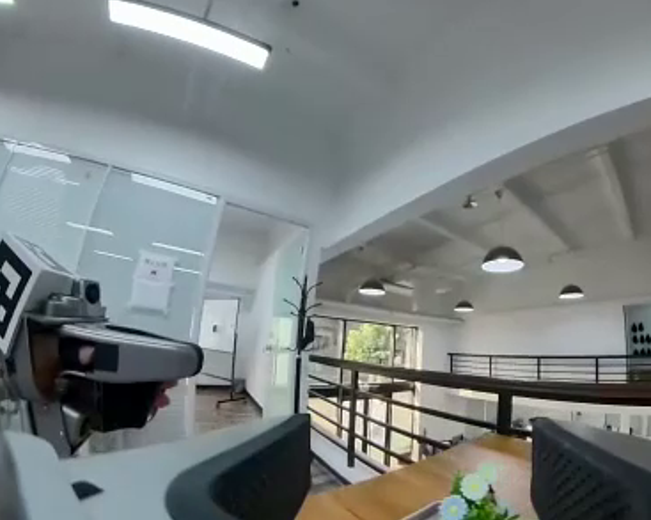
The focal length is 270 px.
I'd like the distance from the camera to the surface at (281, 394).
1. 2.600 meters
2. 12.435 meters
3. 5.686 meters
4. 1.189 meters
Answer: 1
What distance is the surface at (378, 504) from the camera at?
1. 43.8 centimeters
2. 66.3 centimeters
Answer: 1
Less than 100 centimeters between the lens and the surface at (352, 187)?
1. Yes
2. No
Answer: 2
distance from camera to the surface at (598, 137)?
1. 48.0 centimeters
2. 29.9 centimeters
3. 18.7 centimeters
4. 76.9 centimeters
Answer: 4
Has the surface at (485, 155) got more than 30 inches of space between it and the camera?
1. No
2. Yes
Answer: 2
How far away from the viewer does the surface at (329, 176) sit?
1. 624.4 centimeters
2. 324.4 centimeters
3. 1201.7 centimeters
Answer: 2
